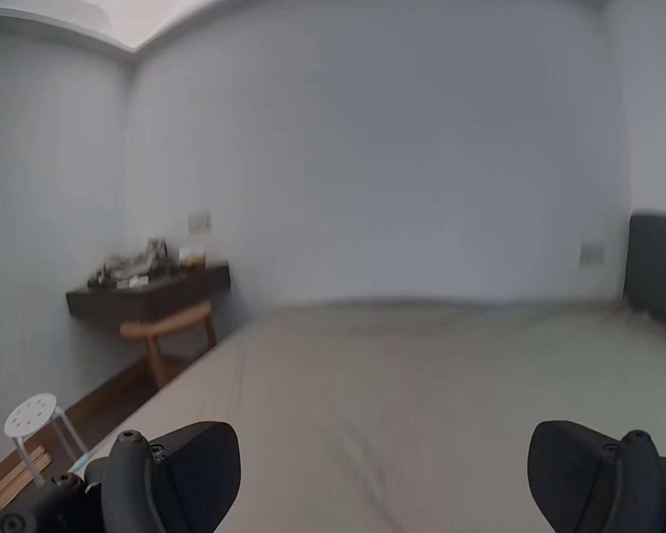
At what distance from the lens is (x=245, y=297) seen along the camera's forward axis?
63.01 inches

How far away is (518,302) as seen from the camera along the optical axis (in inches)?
47.68

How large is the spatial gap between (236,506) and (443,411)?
49.9cm

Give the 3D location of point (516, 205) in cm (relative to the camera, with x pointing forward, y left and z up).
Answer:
(114.4, -86.8, 31.7)

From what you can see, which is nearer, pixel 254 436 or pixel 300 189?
pixel 254 436

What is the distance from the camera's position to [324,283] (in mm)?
1457

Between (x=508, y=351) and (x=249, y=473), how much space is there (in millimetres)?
843

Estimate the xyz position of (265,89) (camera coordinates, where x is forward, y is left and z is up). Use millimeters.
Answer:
(1358, 403, 968)

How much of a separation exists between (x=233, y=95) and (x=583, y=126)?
1.92 metres

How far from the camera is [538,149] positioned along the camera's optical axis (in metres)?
1.06

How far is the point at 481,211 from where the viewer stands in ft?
3.93

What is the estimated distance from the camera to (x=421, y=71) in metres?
1.15

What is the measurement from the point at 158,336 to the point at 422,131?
1439 mm

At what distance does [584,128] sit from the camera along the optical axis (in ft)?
3.14

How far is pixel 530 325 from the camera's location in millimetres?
944

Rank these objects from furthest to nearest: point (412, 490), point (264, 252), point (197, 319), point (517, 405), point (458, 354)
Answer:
point (264, 252) > point (197, 319) > point (458, 354) > point (517, 405) > point (412, 490)

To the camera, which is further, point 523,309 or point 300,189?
point 300,189

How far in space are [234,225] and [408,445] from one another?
1.40 m

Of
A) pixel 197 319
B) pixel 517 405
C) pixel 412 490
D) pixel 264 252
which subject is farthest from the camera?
pixel 264 252

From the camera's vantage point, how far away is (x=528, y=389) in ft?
1.88

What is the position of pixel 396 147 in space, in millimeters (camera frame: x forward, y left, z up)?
(1252, -283, 574)

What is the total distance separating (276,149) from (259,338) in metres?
0.94

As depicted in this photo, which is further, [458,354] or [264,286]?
[264,286]
